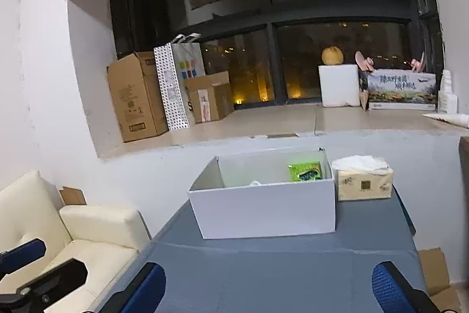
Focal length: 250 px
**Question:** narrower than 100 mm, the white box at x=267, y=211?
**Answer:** no

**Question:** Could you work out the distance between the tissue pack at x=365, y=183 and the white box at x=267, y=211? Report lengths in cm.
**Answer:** ~24.6 cm

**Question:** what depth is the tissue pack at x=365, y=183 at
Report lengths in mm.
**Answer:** ~553 mm

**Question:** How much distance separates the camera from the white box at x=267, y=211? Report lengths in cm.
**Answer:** ~48.1 cm

